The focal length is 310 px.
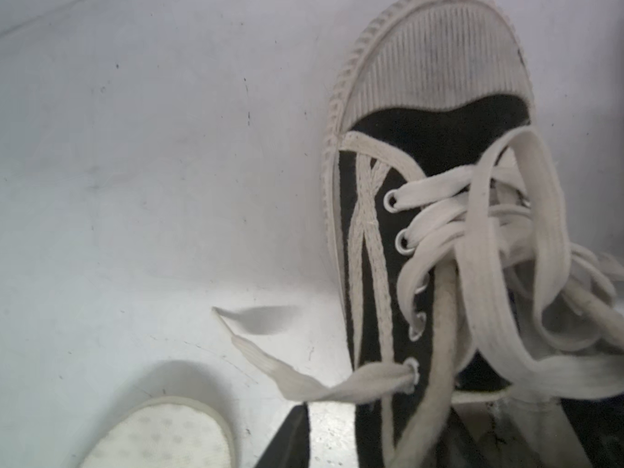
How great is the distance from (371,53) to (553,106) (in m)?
0.098

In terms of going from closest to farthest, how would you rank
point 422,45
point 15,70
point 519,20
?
1. point 422,45
2. point 519,20
3. point 15,70

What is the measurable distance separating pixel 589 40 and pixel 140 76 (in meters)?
0.215

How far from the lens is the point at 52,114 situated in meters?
0.160

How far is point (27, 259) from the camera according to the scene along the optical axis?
0.538ft

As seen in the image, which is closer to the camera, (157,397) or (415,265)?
(415,265)

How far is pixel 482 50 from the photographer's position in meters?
0.112

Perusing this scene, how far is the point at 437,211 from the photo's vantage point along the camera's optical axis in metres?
0.093

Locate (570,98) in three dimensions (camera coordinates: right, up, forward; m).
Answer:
(0.128, 0.064, 0.137)

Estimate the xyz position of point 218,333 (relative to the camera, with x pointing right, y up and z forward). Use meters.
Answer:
(-0.044, -0.045, 0.158)

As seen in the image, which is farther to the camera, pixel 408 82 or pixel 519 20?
pixel 519 20

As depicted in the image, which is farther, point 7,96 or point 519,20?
point 7,96

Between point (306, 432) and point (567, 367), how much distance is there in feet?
0.228

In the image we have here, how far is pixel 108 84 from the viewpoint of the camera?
0.158 metres

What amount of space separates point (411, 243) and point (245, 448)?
133 millimetres

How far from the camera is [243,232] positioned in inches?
6.10

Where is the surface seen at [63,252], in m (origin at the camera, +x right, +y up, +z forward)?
(-0.112, -0.008, 0.163)

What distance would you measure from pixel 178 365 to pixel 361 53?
155 millimetres

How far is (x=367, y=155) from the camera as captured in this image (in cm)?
11.3

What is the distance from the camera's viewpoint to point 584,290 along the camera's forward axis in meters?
0.072

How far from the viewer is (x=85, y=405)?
6.48 inches

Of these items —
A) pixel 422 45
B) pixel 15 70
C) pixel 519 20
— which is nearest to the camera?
pixel 422 45

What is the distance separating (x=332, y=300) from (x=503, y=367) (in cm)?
9.2
